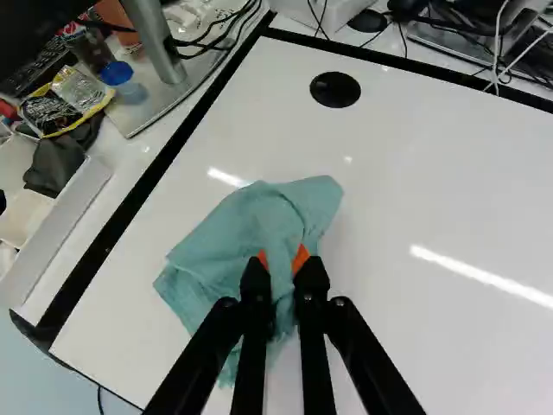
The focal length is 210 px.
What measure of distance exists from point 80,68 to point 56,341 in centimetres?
55.5

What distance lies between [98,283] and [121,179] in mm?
195

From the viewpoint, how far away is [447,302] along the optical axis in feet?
0.77

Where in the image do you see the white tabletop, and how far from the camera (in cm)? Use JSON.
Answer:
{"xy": [406, 200], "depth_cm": 28.4}

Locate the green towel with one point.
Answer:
(251,226)

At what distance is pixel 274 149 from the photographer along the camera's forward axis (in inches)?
12.50

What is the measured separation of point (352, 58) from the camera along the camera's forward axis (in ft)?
1.28

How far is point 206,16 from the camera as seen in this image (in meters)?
0.51

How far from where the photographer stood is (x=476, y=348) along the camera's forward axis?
217mm

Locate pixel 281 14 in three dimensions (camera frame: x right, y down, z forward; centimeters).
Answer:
(-0.3, -43.7, 43.8)

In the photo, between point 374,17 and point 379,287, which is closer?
point 379,287

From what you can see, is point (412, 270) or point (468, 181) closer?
point (412, 270)

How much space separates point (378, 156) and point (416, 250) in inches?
5.74

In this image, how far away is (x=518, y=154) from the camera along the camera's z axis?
0.31 meters

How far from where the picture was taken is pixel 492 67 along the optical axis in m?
0.36

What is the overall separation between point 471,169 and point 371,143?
0.488 ft

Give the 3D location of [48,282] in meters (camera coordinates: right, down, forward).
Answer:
(-0.347, 0.098, 0.298)

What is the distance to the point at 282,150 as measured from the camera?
31.6 centimetres

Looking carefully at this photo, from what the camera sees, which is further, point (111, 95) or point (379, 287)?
point (111, 95)
